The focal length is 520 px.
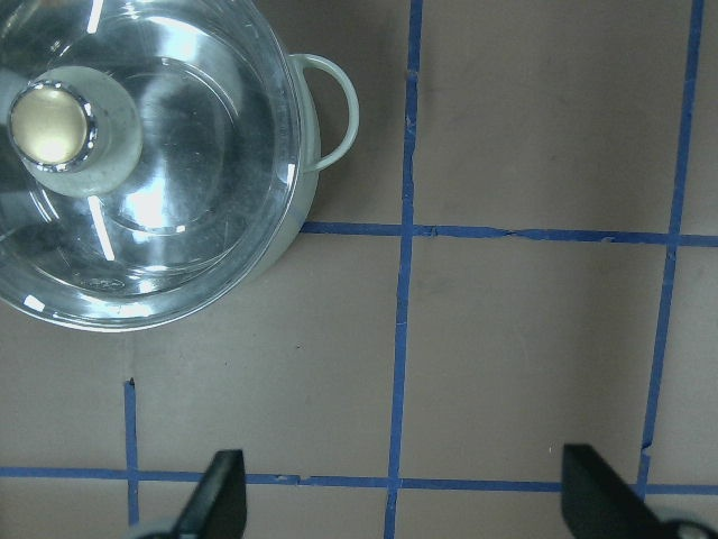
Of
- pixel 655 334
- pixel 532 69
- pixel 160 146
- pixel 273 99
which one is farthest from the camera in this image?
pixel 655 334

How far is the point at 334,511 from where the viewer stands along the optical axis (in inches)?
19.44

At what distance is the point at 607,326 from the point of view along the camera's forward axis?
0.47 m

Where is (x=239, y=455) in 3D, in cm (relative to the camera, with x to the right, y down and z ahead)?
(-3.4, 5.2, 14.1)

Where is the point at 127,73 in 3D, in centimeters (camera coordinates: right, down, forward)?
(-17.8, -14.4, 38.6)

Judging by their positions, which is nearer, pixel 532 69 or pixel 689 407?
pixel 532 69

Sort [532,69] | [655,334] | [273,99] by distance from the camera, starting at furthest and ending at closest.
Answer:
[655,334] → [532,69] → [273,99]

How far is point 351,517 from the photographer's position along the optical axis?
49.5 centimetres

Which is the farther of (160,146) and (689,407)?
(689,407)

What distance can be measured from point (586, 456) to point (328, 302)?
0.34 m

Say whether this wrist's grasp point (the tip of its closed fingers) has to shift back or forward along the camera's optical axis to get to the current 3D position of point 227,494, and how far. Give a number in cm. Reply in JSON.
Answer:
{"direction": "back", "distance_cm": 3.3}

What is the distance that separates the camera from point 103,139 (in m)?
0.27

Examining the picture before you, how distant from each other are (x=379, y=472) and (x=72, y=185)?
36.0cm

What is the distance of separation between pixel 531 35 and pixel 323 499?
0.46 meters

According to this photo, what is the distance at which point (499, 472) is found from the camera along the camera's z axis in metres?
0.49

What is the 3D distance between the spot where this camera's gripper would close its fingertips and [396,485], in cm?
36.3

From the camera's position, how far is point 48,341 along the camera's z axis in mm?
467

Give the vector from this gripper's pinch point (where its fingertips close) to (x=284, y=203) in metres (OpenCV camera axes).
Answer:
(-0.061, -0.099, 0.161)

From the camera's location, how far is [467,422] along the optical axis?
48.3cm

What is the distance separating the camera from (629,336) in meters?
0.47

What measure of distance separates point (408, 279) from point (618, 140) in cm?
21.7

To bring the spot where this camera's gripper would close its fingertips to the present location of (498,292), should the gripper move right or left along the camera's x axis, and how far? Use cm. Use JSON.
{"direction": "right", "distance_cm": 10.9}

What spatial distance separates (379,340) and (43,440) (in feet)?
1.07

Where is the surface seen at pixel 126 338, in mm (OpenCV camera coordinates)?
(-216, 65, 468)

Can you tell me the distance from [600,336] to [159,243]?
39.0 cm

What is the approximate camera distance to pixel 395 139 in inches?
17.56

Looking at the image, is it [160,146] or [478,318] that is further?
[478,318]
